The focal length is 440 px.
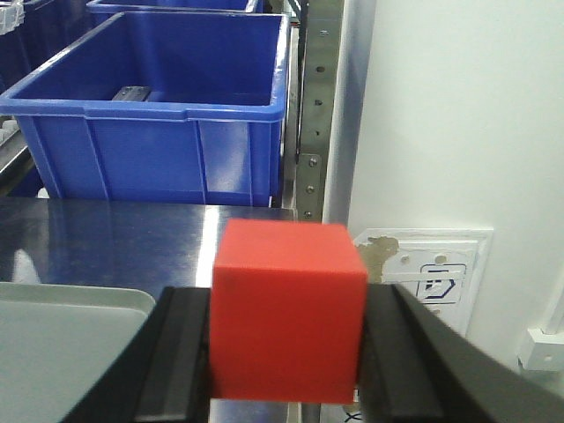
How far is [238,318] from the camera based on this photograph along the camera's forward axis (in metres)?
0.091

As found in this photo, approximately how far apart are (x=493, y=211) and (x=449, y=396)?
0.828 meters

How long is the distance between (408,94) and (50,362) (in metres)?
0.603

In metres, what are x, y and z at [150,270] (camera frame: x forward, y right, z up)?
(0.459, -0.138, -0.078)

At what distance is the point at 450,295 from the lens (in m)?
0.918

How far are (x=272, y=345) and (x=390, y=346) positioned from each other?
2.7 cm

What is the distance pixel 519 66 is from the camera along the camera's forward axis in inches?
26.85

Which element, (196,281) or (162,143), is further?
(162,143)

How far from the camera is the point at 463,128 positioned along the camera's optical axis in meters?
0.733

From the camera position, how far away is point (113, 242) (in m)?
0.505

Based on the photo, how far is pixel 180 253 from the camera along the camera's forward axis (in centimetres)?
48.7

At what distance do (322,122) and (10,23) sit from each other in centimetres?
56.1

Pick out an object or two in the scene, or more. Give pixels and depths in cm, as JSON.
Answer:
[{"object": "socket plate", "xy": [436, 278], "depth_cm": 89.5}, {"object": "red block", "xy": [287, 310], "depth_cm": 9.1}, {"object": "shelf post", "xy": [317, 105], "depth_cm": 63.5}]

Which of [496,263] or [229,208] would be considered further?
[496,263]

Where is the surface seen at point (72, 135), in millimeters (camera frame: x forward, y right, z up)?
(542, -258, 76)

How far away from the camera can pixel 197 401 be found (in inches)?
3.32

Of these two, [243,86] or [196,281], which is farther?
[243,86]

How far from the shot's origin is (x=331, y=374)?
0.326ft
